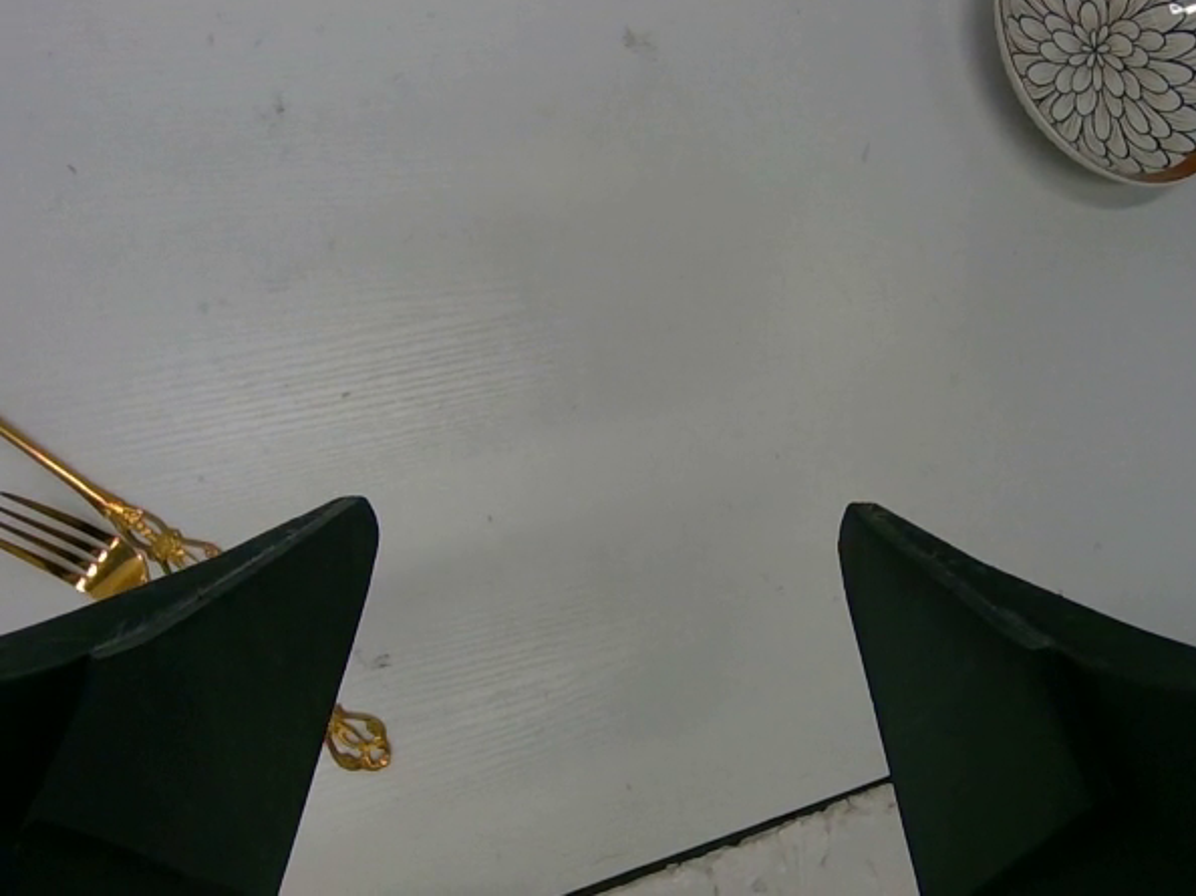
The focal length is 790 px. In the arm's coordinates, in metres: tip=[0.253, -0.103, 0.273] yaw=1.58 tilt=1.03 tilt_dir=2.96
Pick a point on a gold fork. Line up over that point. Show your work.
Gold fork: at (109, 564)
Going straight down, the gripper lands at: (471, 517)
Offset right in the picture ≈ -0.157 m
Offset up in the picture ≈ -0.023 m
Picture right, in the arm's axes = (cos(yaw), sin(yaw)) = (cos(1.58), sin(1.58)) = (-0.009, 1.000)
Picture up, in the arm's axes = (-sin(yaw), cos(yaw)) = (-1.000, -0.009)
Move = offset right × picture right + offset up × picture up = -0.157 × (-0.009, 1.000) + (-0.023) × (-1.000, -0.009) = (0.024, -0.157) m
Target = tip + move = (0.253, -0.103) + (0.024, -0.157) = (0.277, -0.260) m
Distance to move = √(0.024² + (-0.157)²) = 0.159 m
Lined up before moving (within 0.02 m)? 0.159 ≥ 0.02, so no
